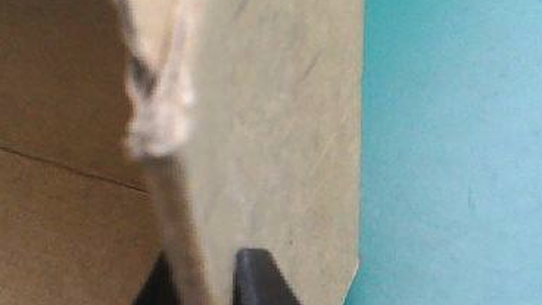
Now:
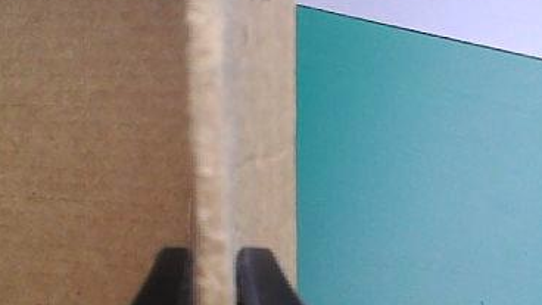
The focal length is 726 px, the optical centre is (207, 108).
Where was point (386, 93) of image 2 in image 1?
out of view
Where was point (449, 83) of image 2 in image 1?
out of view
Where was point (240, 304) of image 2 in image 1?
on the gripper
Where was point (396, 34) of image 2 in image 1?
out of view
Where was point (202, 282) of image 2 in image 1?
moved
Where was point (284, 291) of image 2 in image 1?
on the gripper
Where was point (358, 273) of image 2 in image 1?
out of view
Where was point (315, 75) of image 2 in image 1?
out of view
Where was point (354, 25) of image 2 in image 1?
out of view
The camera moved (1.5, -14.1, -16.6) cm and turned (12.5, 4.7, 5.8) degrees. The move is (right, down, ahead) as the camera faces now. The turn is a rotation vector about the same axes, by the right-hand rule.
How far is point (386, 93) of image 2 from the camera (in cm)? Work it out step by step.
Same point in image 1: out of view, so can't triangulate
Depth by eye ≈ 59.8 cm
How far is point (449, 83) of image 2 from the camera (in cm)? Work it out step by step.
Same point in image 1: out of view, so can't triangulate
Depth by eye ≈ 59.1 cm
